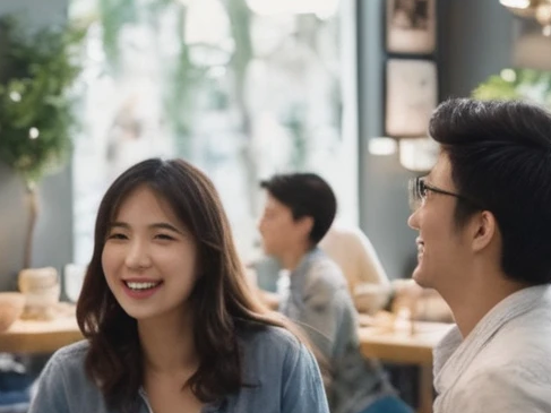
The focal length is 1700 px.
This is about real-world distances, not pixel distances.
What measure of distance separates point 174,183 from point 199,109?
5.91 m

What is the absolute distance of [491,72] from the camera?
31.3 ft

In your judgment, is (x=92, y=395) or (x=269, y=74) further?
(x=269, y=74)

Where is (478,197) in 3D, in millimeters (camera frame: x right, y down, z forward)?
(245, -11, 2092)

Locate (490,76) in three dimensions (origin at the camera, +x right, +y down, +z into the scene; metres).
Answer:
(1.19, -0.72, 9.55)

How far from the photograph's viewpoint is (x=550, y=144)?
6.82 feet

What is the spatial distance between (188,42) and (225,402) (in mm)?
6013

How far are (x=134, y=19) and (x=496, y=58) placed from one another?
88.9 inches

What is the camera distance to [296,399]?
2.74m

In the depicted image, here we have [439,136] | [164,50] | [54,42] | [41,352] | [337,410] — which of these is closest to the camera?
[439,136]

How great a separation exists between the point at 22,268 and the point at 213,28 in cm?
199

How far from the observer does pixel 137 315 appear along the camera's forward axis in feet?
8.90

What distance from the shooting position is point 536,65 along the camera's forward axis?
31.4 feet

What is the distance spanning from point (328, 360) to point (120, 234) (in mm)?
2181

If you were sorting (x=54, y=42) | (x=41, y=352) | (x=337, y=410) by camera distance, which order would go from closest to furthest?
(x=337, y=410) → (x=41, y=352) → (x=54, y=42)

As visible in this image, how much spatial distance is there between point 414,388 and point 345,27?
10.2 ft

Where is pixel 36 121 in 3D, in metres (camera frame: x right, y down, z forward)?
(-0.99, -0.35, 7.04)

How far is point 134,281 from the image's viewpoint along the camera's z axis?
8.96ft

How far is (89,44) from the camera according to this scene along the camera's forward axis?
7.90 meters

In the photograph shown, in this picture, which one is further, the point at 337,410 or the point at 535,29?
the point at 535,29

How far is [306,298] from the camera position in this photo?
16.4 ft

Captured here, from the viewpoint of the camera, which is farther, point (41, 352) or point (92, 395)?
point (41, 352)

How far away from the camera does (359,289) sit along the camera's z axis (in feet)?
22.2
